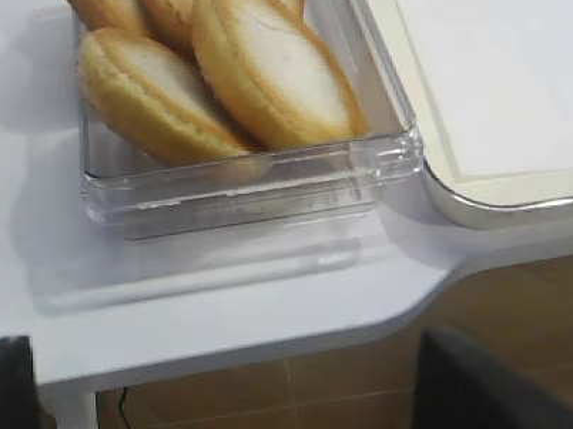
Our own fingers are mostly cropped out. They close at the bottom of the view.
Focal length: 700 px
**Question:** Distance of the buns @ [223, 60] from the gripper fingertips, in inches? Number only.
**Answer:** 7.4

